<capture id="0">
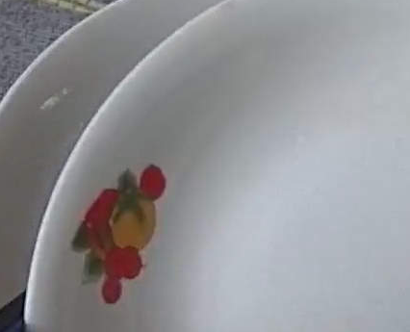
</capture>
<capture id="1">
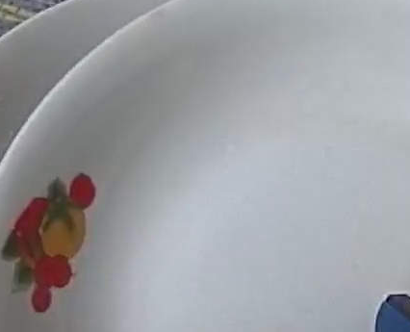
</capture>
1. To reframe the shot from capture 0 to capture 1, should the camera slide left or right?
Right
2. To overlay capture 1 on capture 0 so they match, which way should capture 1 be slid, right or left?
Right
